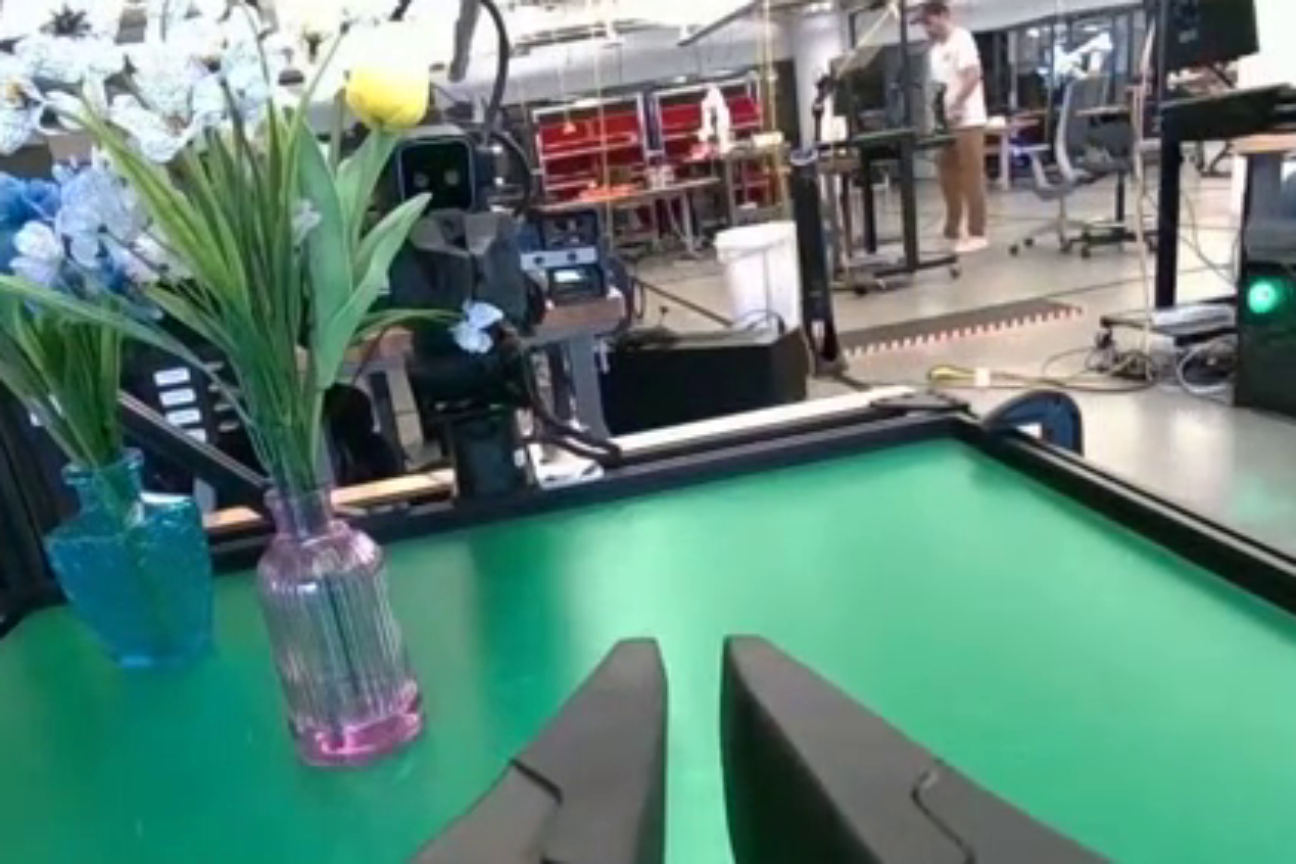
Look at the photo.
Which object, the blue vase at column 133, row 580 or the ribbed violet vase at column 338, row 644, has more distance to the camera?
blue vase
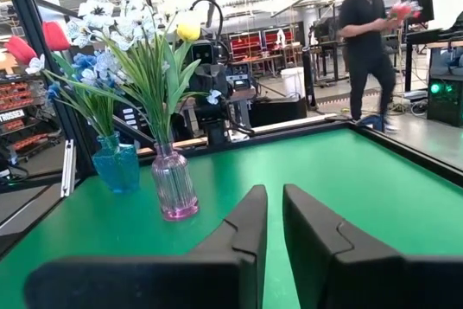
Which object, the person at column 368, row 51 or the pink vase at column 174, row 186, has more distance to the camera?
person
